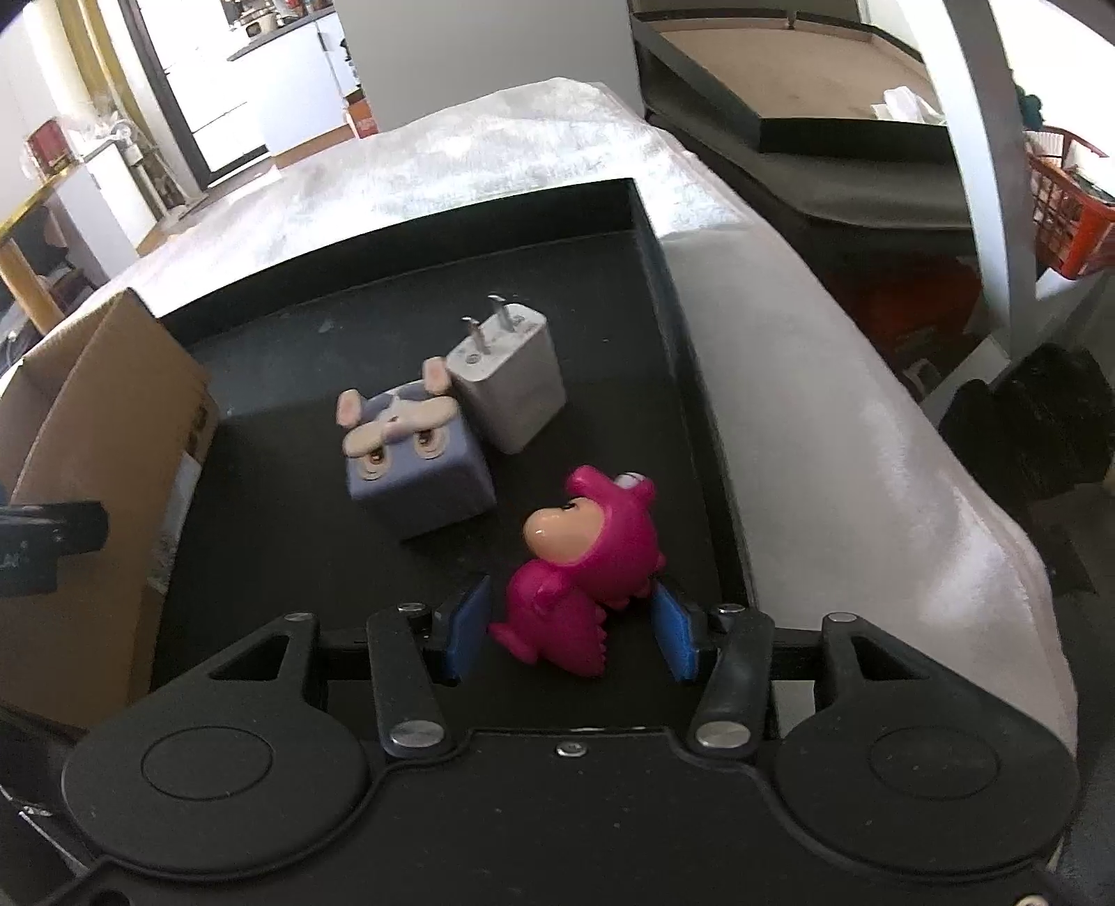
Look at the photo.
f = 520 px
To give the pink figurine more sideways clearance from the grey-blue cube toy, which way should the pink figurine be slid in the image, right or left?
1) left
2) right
2

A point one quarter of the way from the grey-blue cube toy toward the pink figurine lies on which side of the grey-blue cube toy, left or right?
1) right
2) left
1

